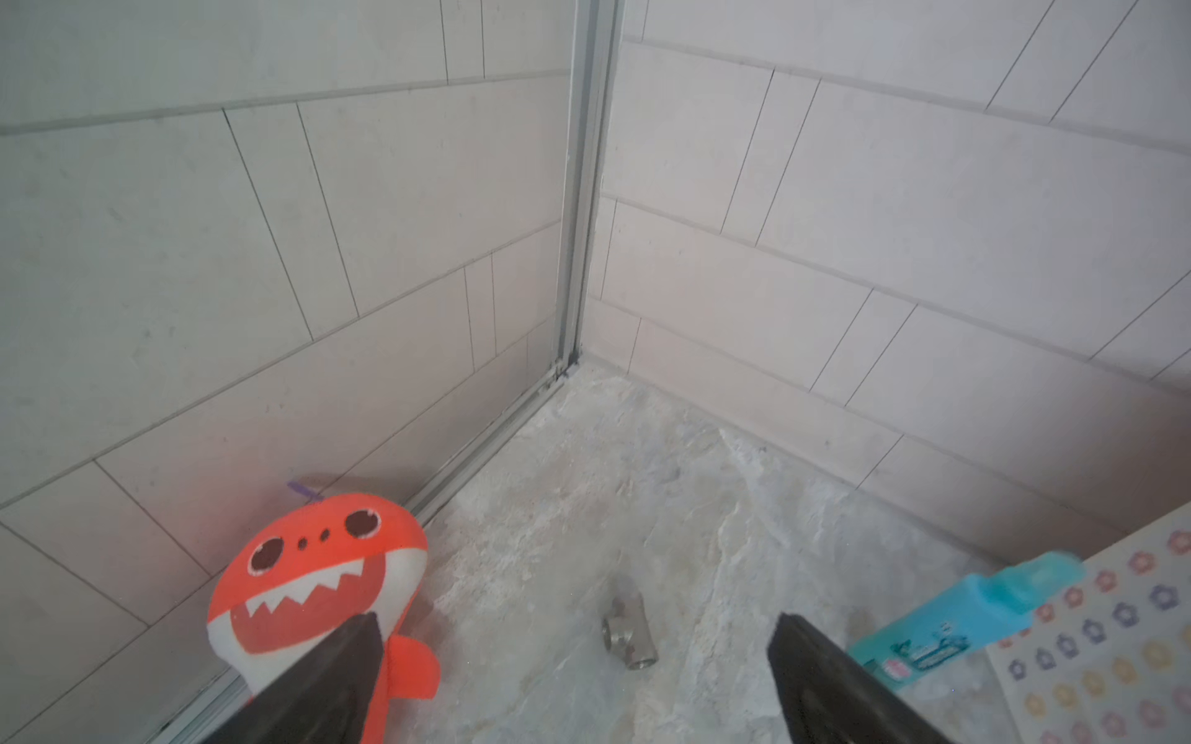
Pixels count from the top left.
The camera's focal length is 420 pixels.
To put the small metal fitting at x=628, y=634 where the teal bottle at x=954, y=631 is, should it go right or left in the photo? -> right
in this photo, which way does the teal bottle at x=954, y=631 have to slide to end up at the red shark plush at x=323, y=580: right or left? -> left
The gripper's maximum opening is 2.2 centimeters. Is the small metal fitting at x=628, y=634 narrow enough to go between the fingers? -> nope
